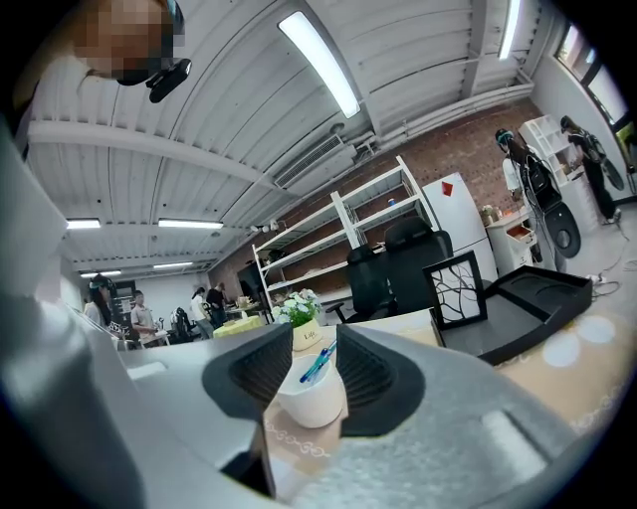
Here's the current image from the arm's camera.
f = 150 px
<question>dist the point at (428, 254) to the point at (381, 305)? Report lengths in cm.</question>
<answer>about 46.6 centimetres</answer>
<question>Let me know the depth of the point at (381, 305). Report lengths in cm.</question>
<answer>about 95.6 centimetres</answer>
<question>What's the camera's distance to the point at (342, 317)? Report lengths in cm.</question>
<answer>about 147.8 centimetres</answer>
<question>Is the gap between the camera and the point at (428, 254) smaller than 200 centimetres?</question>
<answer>yes</answer>
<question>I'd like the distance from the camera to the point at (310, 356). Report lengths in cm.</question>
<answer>about 23.8 centimetres</answer>
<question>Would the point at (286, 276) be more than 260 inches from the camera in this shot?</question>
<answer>no</answer>
